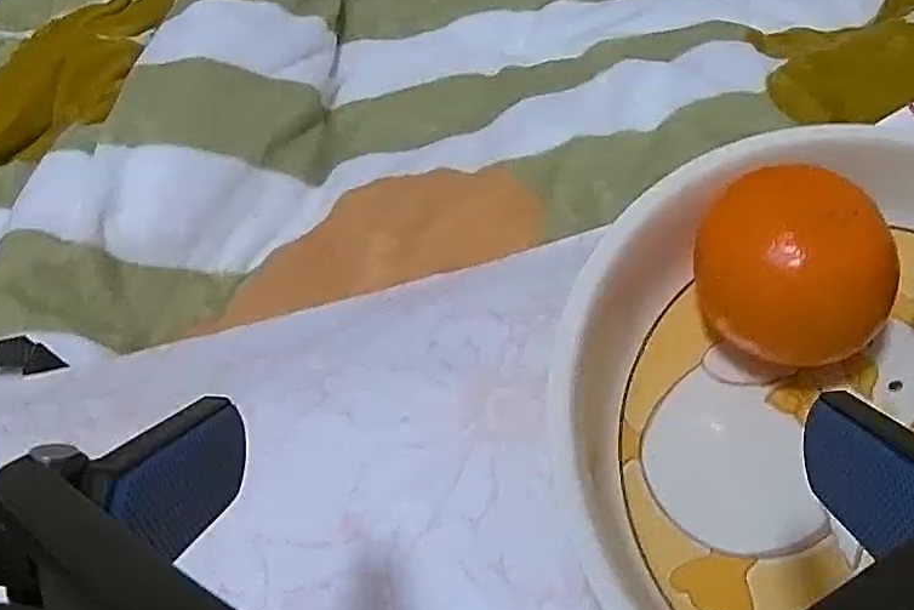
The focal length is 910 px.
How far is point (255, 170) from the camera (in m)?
0.52
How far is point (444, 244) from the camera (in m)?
0.46
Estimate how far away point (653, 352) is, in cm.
24.6
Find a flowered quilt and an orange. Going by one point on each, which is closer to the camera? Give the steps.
Flowered quilt: pixel (159, 58), depth ≈ 54.7 cm
Orange: pixel (792, 250), depth ≈ 22.4 cm
Comparison: 22.4 < 54.7
Closer to the camera: orange
